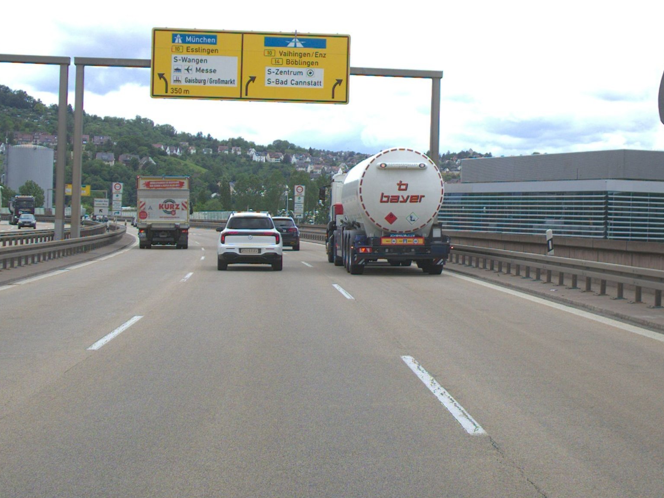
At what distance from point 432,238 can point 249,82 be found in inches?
912

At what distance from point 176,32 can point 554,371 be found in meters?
45.9

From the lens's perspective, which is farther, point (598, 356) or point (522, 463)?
point (598, 356)

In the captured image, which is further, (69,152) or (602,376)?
(69,152)

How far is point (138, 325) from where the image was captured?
2075cm

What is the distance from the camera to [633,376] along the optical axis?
577 inches

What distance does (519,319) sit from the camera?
22.7m

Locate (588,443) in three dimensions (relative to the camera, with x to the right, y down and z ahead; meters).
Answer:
(1.78, 1.34, 10.29)

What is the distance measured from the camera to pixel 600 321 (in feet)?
73.8

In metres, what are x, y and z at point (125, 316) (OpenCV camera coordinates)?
(-3.18, 1.03, 22.69)

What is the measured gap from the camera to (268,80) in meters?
59.6

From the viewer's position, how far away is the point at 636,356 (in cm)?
1682

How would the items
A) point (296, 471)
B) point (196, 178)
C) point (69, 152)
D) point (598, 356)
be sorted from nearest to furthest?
point (296, 471)
point (598, 356)
point (69, 152)
point (196, 178)

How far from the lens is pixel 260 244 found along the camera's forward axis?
134 ft

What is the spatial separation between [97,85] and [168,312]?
3694 centimetres

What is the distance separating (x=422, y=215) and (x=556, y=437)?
27566 mm

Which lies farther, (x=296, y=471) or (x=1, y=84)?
(x=1, y=84)

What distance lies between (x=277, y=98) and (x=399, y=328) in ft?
130

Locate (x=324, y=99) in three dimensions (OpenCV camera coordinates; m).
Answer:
(-0.31, -6.02, 59.76)

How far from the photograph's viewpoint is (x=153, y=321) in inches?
852

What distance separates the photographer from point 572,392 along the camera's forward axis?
13.3 meters

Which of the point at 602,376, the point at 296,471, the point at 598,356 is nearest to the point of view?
the point at 296,471

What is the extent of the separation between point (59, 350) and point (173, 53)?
43456mm
